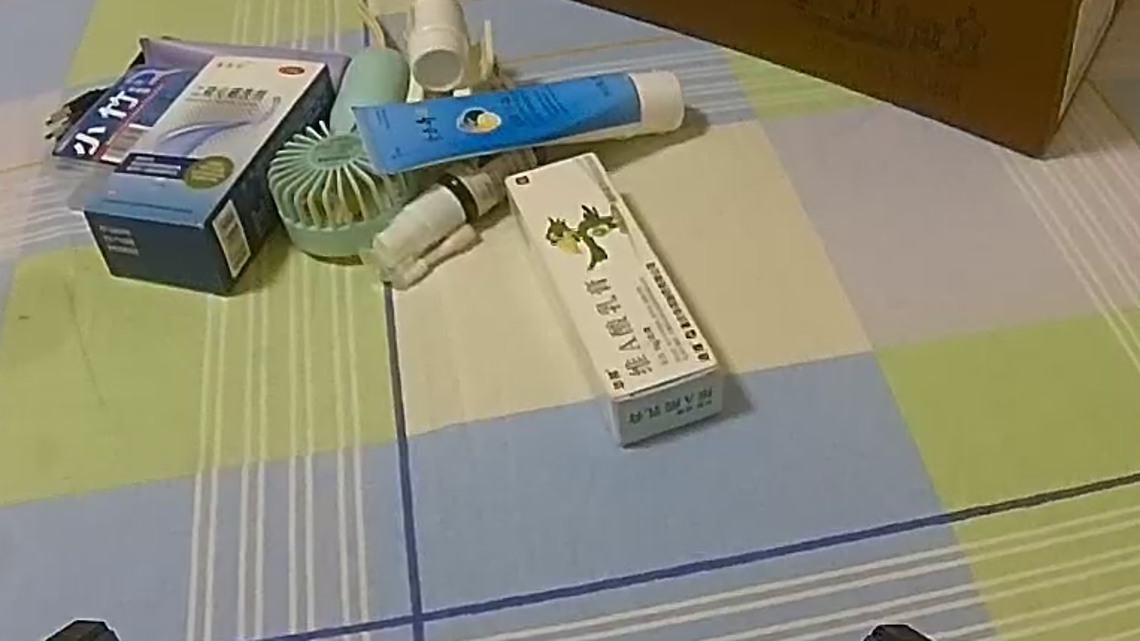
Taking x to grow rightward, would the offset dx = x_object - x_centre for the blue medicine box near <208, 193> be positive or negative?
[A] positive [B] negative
B
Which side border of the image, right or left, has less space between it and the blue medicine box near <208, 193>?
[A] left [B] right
A
